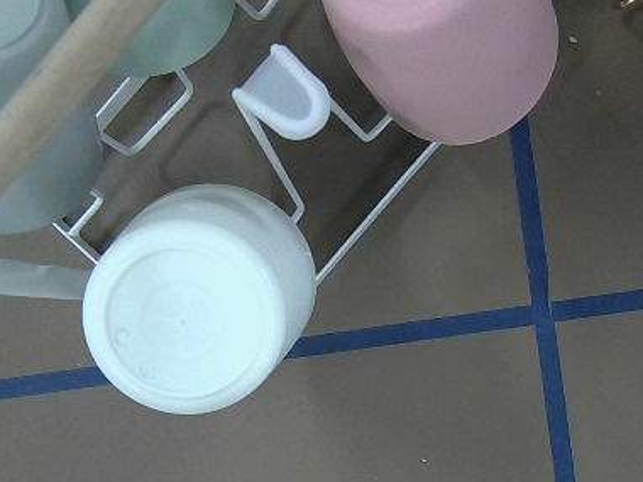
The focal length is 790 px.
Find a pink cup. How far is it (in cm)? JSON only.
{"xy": [437, 31], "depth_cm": 22.5}
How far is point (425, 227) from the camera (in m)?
0.379
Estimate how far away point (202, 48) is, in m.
0.296
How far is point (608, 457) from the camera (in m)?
0.383
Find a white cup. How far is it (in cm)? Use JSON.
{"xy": [198, 322], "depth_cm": 22.6}
